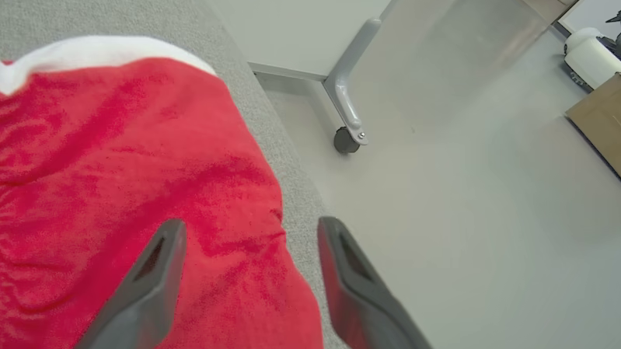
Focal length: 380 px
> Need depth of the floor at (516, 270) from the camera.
128.0 centimeters
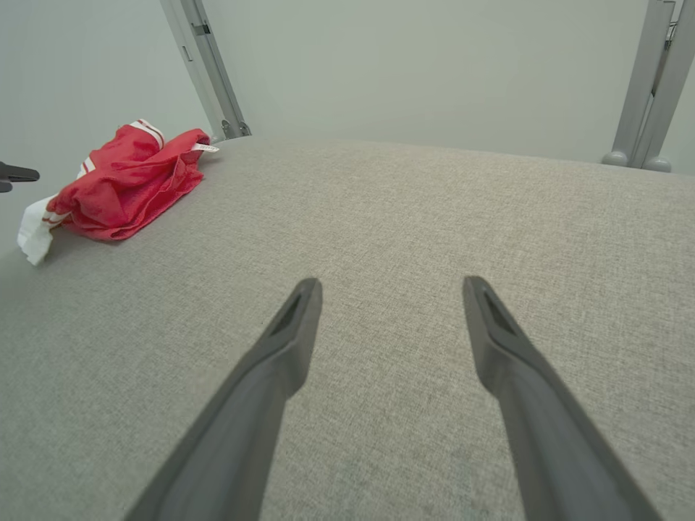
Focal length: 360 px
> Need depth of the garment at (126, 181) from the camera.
37.3 centimeters
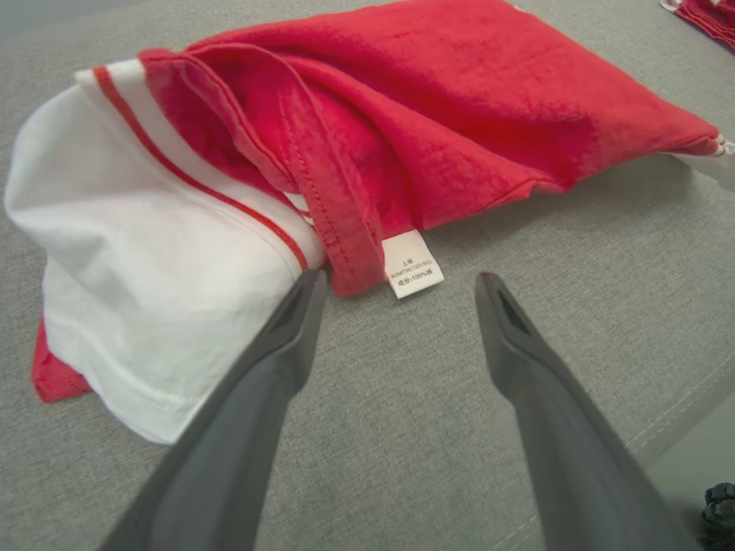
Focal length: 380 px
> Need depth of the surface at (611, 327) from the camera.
19.2 centimeters
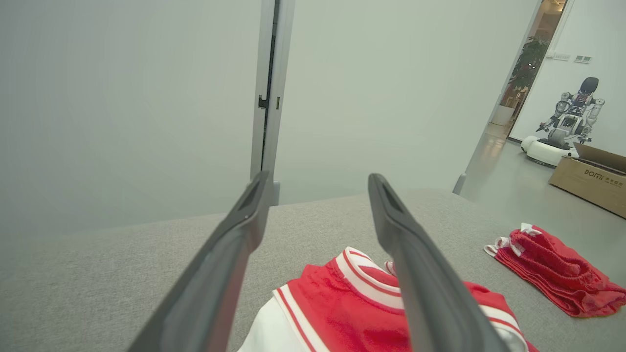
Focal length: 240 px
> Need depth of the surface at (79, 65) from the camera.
45.8 centimeters
